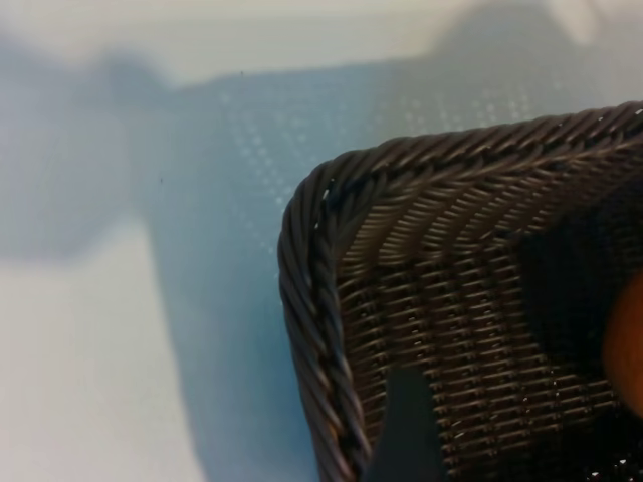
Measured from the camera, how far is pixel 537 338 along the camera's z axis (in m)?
0.148

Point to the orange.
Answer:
[629, 342]

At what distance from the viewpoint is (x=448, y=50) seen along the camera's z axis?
0.550ft

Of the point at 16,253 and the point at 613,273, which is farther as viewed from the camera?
the point at 613,273

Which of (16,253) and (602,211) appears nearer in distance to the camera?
(16,253)

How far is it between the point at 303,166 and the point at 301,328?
0.198 feet

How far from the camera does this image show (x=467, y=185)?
4.50 inches

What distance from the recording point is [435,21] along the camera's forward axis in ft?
0.551

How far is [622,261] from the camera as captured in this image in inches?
6.19

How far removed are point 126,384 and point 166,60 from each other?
8.1 centimetres

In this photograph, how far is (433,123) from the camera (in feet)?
0.530

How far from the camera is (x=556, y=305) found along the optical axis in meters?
0.151

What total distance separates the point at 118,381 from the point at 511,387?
0.103 meters

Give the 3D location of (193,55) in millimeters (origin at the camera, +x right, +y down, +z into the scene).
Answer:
(-35, -45, 137)

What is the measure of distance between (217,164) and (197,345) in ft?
0.153

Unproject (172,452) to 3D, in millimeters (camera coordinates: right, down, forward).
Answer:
(-37, 53, 123)

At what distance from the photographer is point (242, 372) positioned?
0.132m
